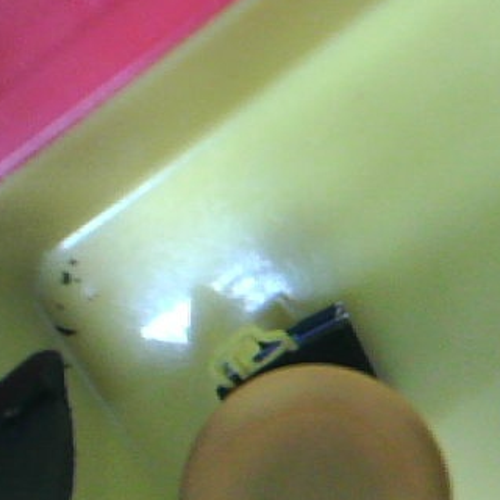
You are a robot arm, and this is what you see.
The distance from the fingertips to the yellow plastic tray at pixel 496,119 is 9.4 centimeters.
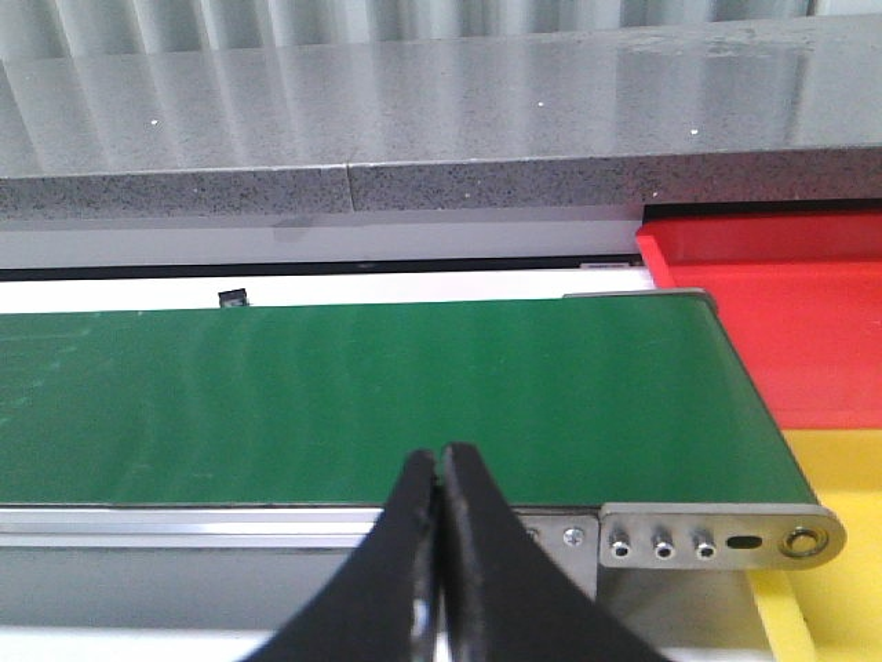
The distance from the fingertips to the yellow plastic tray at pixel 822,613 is 23.0 centimeters.
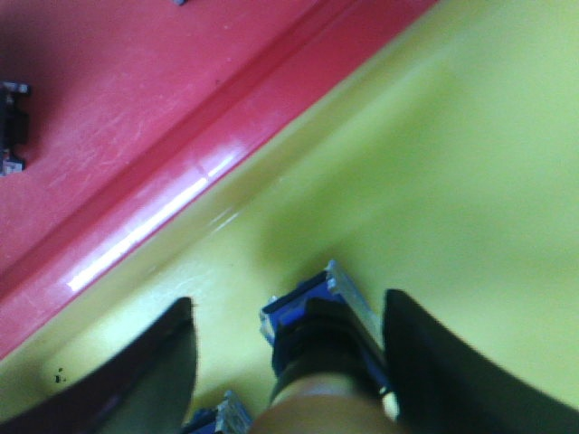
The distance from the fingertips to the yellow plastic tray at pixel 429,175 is 7.5 centimeters.
